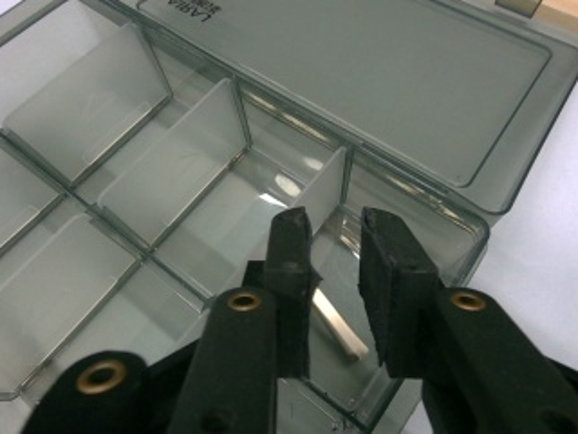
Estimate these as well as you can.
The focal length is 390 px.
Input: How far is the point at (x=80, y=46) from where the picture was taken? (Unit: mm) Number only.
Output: 183
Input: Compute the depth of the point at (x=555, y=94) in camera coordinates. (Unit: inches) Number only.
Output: 6.6
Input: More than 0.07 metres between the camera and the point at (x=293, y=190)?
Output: Yes
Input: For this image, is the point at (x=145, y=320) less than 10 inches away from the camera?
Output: Yes
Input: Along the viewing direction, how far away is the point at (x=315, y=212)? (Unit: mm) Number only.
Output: 133
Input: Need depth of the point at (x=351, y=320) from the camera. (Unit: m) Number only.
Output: 0.139
